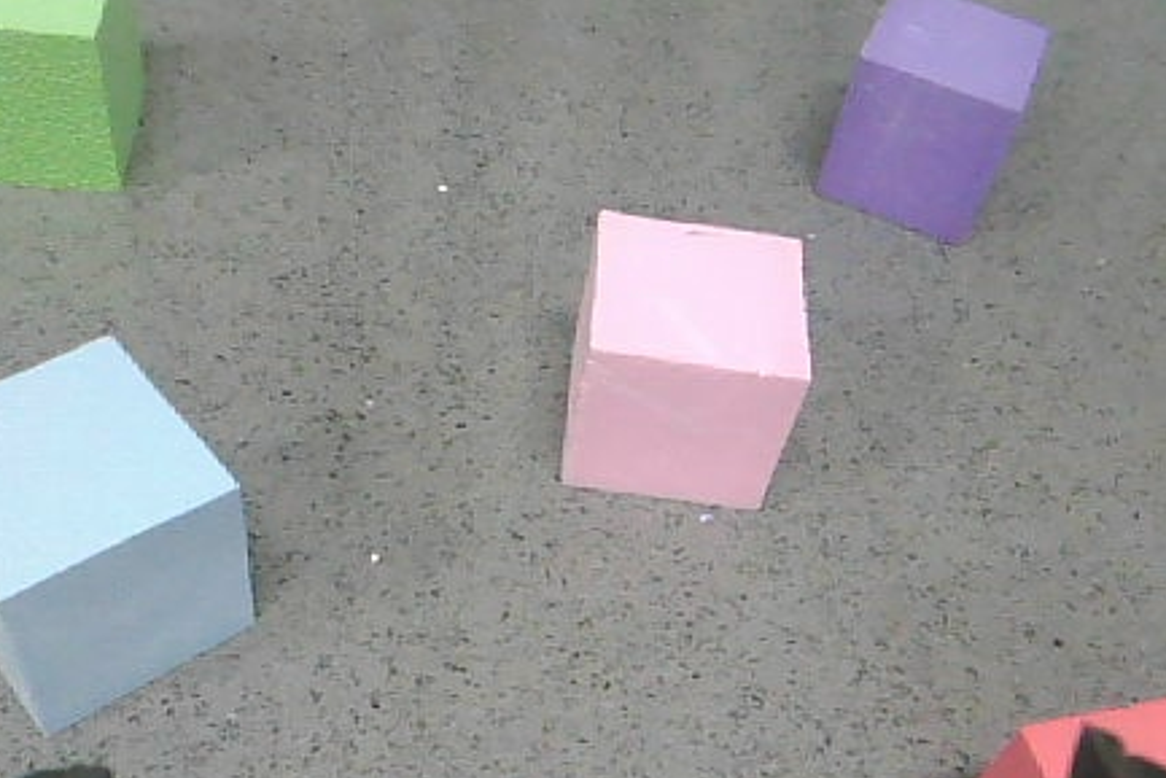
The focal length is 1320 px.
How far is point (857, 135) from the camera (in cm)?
48.6
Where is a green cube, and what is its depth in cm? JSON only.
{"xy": [20, 47], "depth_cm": 40.9}
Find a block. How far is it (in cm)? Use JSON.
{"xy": [79, 520], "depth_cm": 30.1}
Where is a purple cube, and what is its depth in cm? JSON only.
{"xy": [946, 74], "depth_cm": 46.3}
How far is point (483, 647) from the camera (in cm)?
36.6
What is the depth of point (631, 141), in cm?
51.4
